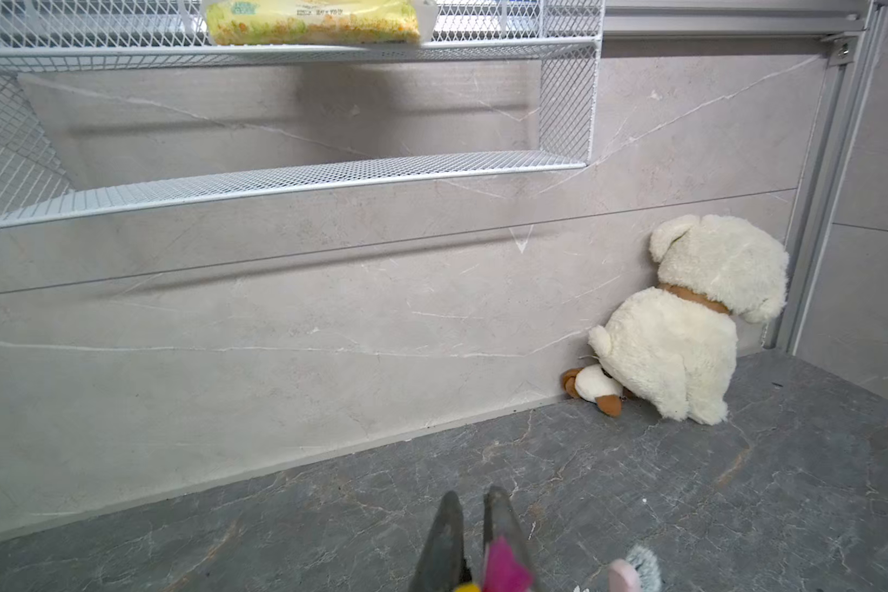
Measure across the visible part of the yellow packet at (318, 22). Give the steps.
True span ~ 12.0 cm
Edges: (206, 22), (418, 22)
Apparent span = 418 - 206 = 212 px
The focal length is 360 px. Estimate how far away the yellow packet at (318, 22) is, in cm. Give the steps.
Depth = focal length * true span / apparent span = 360 * 12.0 / 212 = 20.4 cm
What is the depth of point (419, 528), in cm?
33.9
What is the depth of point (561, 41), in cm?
26.1
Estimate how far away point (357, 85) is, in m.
0.347
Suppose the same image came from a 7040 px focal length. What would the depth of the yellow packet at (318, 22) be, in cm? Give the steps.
Depth = focal length * true span / apparent span = 7040 * 12.0 / 212 = 398.5 cm
